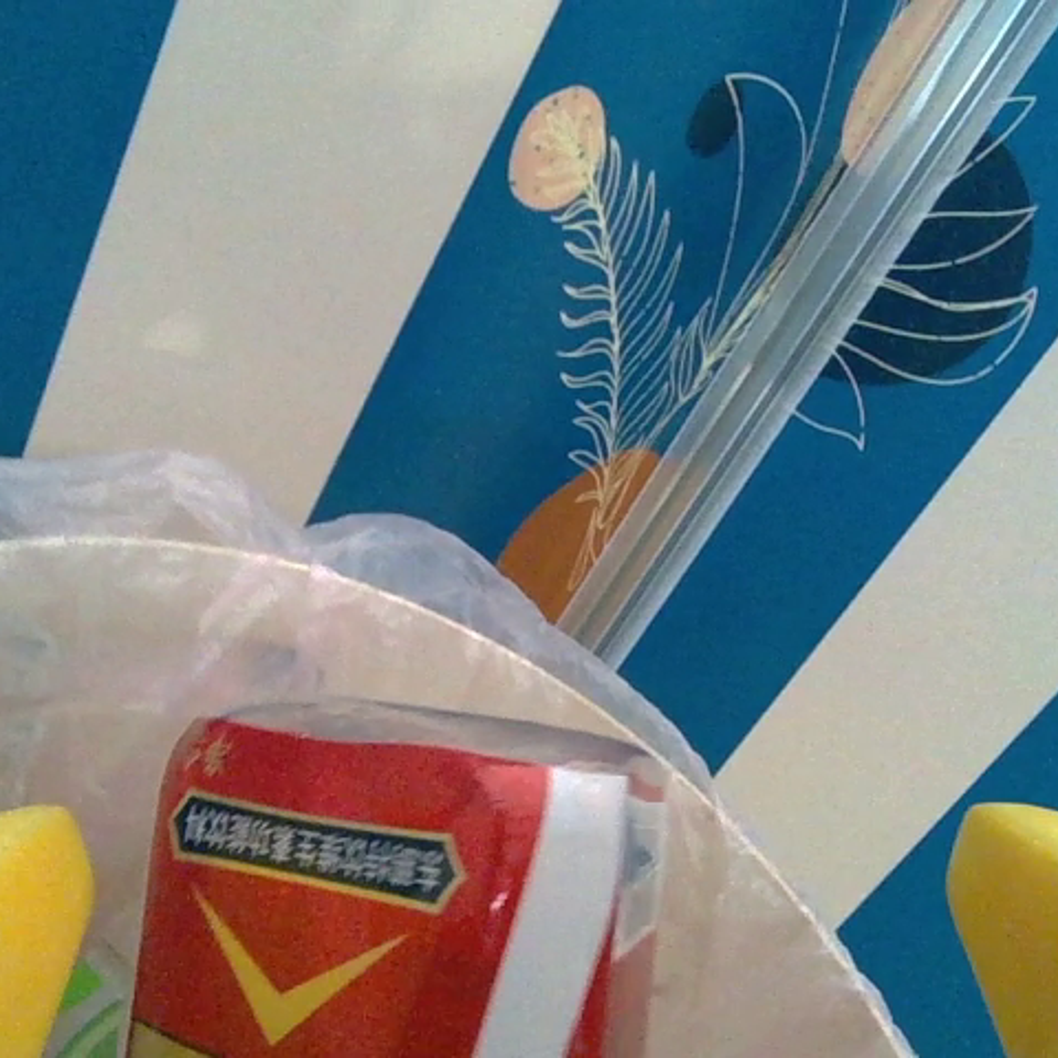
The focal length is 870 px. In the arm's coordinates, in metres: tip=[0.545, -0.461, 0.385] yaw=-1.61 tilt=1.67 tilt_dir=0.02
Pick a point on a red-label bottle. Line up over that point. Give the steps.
Red-label bottle: pixel (373, 904)
Spot straight below the gripper: (520, 850)
Gap right in the image ≈ -0.012 m
Gap up in the image ≈ -0.004 m
Image right, in the arm's axes = (cos(yaw), sin(yaw)) = (cos(-1.61), sin(-1.61)) = (-0.039, -0.999)
Image up, in the arm's axes = (-sin(yaw), cos(yaw)) = (0.999, -0.039)
Move = gap right × image right + gap up × image up = -0.012 × (-0.039, -0.999) + (-0.004) × (0.999, -0.039) = (-0.004, 0.012) m
Goal = tip + move = (0.545, -0.461) + (-0.004, 0.012) = (0.541, -0.449) m
Distance to move = √((-0.004)² + 0.012²) = 0.013 m
Lined up already (within 0.02 m)? 0.013 < 0.02, so yes
